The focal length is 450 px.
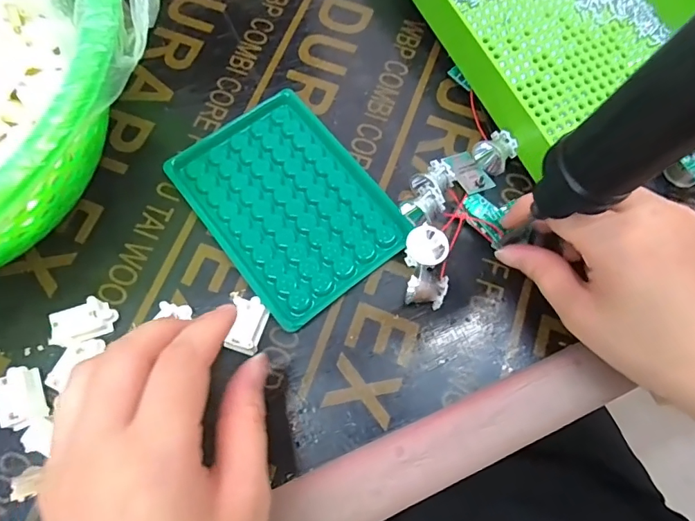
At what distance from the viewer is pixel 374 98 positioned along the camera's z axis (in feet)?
0.976

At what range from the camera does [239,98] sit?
0.295 m

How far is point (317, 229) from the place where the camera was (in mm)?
265

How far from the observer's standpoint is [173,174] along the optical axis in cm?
26.9

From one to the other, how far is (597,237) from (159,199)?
0.236 meters

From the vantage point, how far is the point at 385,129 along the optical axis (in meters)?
0.290

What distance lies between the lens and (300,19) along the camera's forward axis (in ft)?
1.037

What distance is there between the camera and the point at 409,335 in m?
0.250

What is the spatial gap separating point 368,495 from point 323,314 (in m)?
0.093

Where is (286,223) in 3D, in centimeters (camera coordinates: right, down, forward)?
(-3.5, -2.2, 26.5)

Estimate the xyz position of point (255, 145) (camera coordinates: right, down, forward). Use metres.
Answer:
(-0.057, -0.072, 0.281)

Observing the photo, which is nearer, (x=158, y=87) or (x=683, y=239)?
(x=683, y=239)

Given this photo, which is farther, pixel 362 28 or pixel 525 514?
pixel 362 28

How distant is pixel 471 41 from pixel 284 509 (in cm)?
27.1

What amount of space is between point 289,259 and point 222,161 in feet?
0.250

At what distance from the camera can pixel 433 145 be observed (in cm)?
28.7

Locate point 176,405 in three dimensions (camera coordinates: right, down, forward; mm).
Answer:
(-57, 49, 152)

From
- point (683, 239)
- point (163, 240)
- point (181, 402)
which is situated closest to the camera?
point (181, 402)

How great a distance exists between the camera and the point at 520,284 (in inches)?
10.23

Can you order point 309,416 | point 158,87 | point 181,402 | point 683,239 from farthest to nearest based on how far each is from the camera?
1. point 158,87
2. point 309,416
3. point 683,239
4. point 181,402

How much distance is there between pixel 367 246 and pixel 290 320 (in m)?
0.061

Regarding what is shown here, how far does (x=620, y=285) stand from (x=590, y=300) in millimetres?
16
